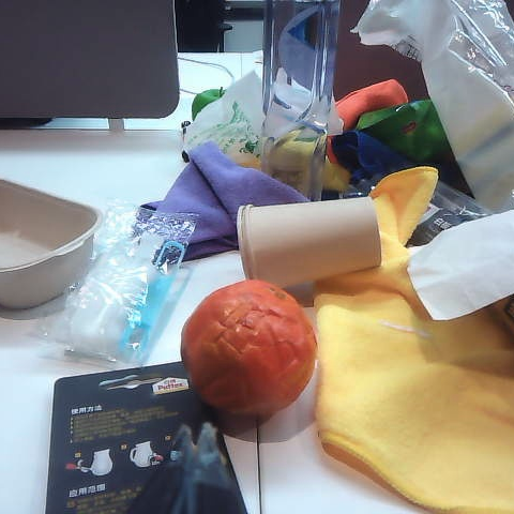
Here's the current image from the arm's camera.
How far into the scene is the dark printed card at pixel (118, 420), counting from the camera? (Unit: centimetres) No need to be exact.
approximately 27 cm
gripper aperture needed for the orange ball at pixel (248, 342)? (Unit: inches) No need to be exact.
approximately 3 in
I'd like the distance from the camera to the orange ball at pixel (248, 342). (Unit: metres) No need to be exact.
approximately 0.25 m
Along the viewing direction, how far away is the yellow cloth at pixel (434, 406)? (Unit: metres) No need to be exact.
approximately 0.28 m
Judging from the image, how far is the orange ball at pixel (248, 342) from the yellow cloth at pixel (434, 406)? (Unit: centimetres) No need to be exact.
approximately 12 cm
